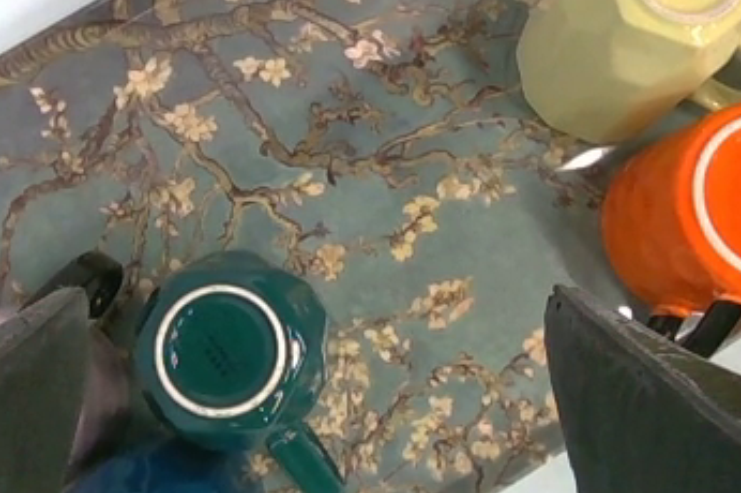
Suppose someone at the camera is told the teal mug near (x=230, y=371) is leftward of the yellow mug near (x=630, y=35). Were they told the truth? Yes.
Would nudging the orange mug near (x=739, y=213) a little to the left in the camera's view make the gap between the orange mug near (x=739, y=213) and the gripper larger or smaller? Smaller.
Turning the picture a quarter turn counterclockwise, is the yellow mug near (x=630, y=35) then below or above the teal mug near (x=230, y=371)? Above.
If the image were displayed upside down on a monitor, which of the orange mug near (x=739, y=213) or the yellow mug near (x=630, y=35) would a viewer see further down the screen? The yellow mug.
